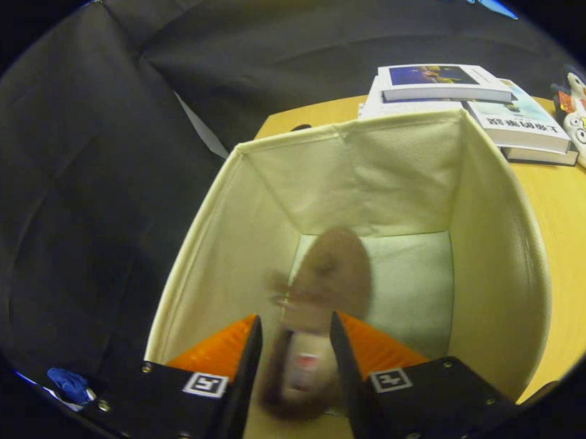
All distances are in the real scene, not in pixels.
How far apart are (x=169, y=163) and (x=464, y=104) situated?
2.722 ft

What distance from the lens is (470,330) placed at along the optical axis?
4.69 inches

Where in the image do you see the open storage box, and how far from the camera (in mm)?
[496, 247], 98 mm

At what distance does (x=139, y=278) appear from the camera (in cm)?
63.3

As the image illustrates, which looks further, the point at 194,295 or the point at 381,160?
the point at 381,160

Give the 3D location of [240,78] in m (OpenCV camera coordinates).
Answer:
(-0.162, -0.505, 0.591)

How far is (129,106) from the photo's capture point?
53.5 cm

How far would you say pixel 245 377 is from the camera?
0.071 m

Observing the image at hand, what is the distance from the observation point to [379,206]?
0.214 metres

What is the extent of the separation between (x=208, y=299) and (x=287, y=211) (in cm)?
14.1

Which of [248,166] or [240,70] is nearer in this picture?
[248,166]

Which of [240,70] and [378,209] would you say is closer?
[378,209]

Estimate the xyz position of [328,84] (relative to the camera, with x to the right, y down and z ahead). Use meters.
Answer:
(0.098, -0.442, 0.557)

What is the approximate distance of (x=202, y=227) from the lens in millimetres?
150

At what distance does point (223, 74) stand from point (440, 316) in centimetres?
84.1

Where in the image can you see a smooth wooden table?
(567,247)

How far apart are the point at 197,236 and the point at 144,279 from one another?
0.700m

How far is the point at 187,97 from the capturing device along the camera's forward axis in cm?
69.0

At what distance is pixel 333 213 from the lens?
0.240m
